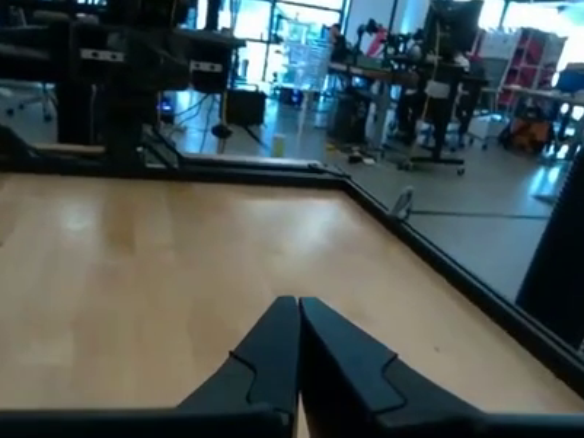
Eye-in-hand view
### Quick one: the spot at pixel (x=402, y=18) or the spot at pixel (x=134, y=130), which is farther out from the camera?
the spot at pixel (x=402, y=18)

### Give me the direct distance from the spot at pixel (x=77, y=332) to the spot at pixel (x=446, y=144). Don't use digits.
five hundred twenty-two centimetres

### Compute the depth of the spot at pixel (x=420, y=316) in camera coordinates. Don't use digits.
forty-six centimetres

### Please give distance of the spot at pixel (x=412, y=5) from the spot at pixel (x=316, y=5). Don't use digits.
ninety-six centimetres

